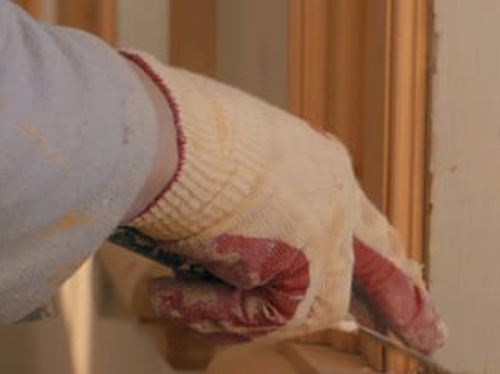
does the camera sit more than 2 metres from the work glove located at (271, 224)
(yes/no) no
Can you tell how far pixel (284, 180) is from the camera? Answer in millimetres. 790 millimetres
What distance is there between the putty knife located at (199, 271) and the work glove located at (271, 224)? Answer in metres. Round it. 0.07 metres
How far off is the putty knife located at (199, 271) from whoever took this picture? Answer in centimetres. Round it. 84 centimetres
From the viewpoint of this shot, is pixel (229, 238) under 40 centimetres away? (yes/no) no
